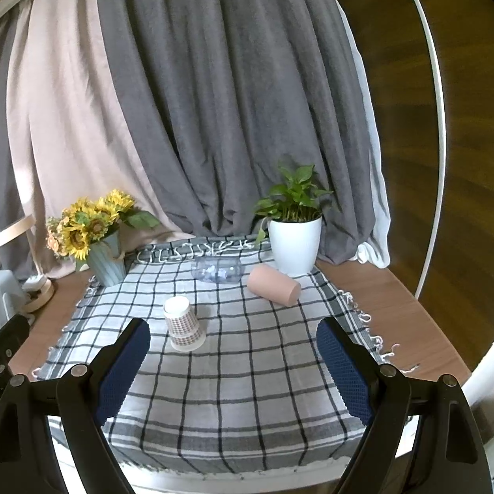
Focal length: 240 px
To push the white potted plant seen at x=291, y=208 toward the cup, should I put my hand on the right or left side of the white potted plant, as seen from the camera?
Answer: Right.
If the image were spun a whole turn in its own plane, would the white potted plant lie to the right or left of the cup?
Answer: Right.
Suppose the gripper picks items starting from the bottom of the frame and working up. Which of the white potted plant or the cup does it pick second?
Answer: The white potted plant.
